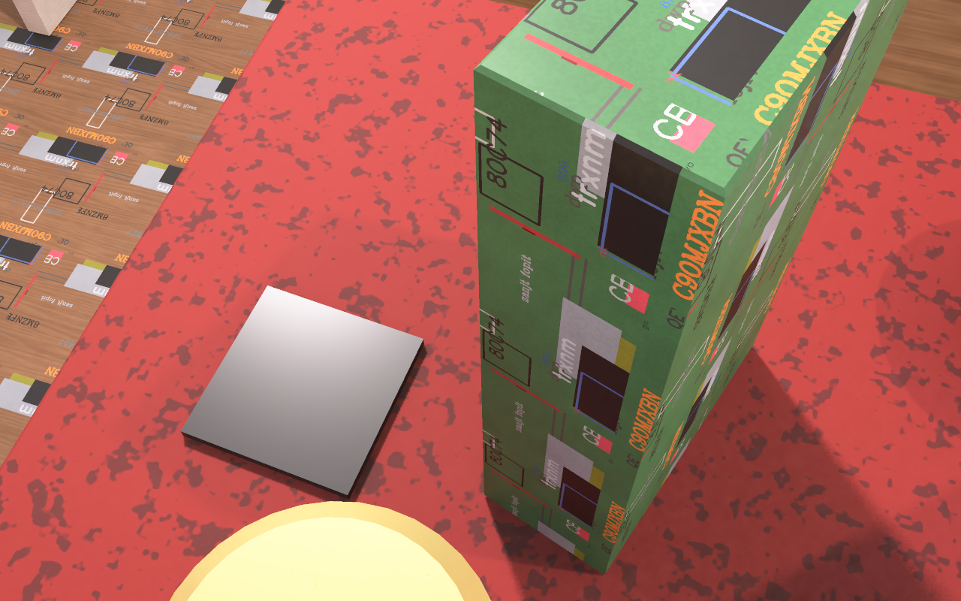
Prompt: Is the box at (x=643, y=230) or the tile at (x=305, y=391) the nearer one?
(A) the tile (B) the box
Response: B

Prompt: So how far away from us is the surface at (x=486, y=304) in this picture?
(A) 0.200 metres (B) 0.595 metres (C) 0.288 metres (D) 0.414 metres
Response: A

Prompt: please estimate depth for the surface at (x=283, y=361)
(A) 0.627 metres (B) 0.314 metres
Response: B

